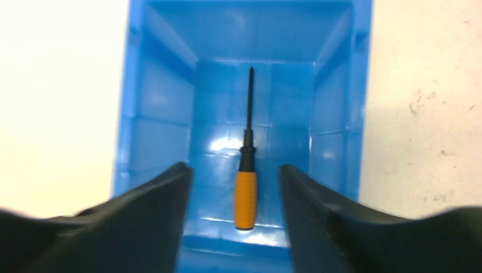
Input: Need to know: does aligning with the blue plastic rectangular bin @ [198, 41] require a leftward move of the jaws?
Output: yep
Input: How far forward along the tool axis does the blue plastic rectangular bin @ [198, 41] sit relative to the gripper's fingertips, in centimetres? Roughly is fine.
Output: around 12 cm
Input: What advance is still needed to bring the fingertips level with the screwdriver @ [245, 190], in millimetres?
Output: around 31 mm
